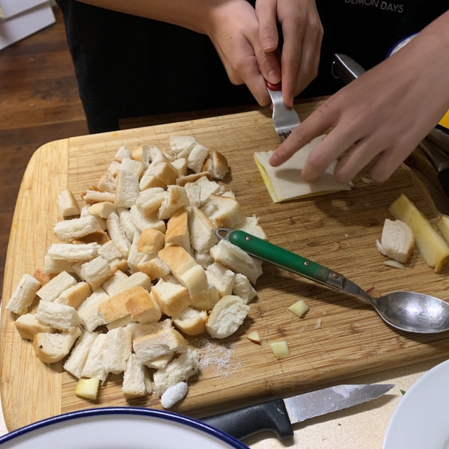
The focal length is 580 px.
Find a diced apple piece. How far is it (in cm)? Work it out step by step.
Position in the image: (422, 233)
Edge pixels: (396, 198), (445, 264)
Apparent size = √((445 - 396)² + (264 - 198)²) = 82 px
Actual size ≈ 7.3 cm
Depth = focal length · actual size / apparent size = 580 · 7.3 / 82 = 51.6 cm
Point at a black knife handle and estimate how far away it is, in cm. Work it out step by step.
Position in the image: (254, 420)
Edge pixels: (200, 420), (289, 419)
Apparent size = √((289 - 200)² + (420 - 419)²) = 89 px
Actual size ≈ 6.3 cm
Depth = focal length · actual size / apparent size = 580 · 6.3 / 89 = 41.1 cm
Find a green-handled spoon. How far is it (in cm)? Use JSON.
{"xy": [386, 304], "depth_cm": 47.2}
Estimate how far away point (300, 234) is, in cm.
53.6
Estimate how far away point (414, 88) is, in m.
0.490
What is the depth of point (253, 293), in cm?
48.7
